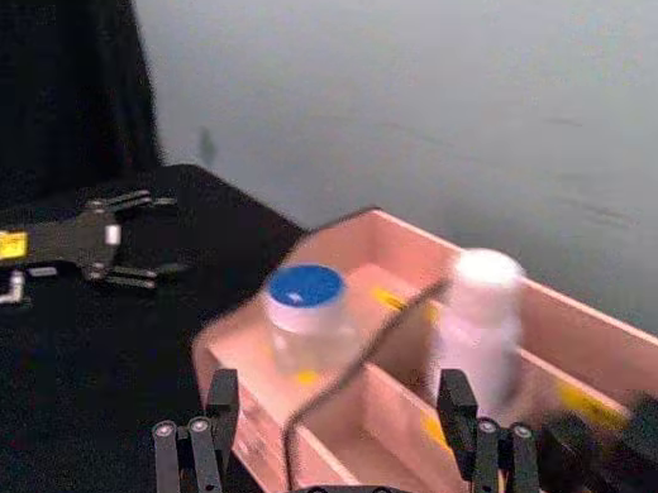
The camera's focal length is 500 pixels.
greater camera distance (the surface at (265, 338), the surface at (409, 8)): the surface at (409, 8)
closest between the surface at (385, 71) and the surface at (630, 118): the surface at (630, 118)
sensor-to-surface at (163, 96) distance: 936mm
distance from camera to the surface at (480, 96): 413mm
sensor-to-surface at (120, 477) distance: 369mm
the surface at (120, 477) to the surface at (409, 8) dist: 449mm
